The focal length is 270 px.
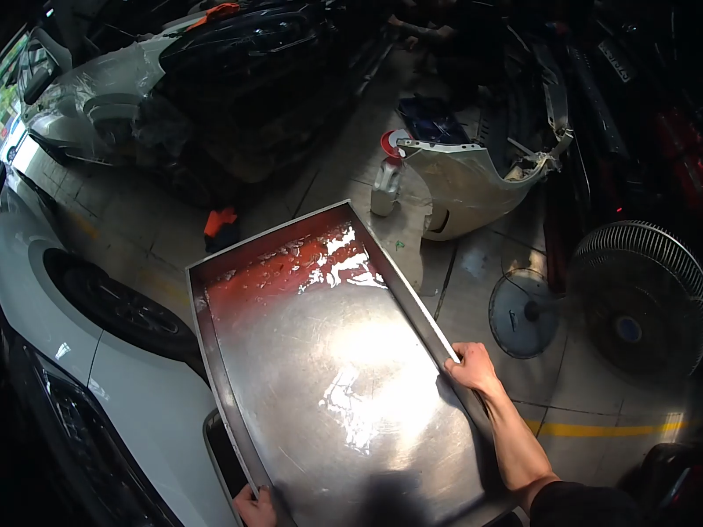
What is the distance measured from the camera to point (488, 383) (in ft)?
1.25

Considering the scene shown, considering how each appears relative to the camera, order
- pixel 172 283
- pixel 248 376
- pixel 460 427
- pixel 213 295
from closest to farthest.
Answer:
1. pixel 460 427
2. pixel 248 376
3. pixel 213 295
4. pixel 172 283

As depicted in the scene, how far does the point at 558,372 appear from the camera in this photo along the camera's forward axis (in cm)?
105.1

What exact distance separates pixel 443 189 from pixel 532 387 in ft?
3.72

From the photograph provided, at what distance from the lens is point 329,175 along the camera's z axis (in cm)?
138.6

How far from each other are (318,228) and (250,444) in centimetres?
56.3

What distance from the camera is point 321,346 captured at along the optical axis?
0.59 meters

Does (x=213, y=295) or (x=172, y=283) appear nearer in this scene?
(x=213, y=295)

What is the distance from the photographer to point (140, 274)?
4.159 feet

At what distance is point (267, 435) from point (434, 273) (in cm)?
100.0

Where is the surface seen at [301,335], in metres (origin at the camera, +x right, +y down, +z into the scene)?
(-0.116, 0.166, 0.601)

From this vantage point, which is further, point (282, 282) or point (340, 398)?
point (282, 282)

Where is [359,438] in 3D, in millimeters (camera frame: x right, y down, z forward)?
(16, 366, 479)

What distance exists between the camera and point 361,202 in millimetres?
1324

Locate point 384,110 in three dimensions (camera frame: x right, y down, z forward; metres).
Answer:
(0.210, -0.990, 1.548)

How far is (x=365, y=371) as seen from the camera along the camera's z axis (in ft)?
1.80

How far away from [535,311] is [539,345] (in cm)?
18.4

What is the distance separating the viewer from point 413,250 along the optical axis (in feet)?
4.13

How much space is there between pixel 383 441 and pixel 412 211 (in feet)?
3.58

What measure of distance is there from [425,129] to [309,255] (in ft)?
4.02

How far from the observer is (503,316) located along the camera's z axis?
1149 millimetres

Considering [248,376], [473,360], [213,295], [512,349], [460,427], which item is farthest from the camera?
[512,349]

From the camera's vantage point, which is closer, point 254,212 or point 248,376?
point 248,376
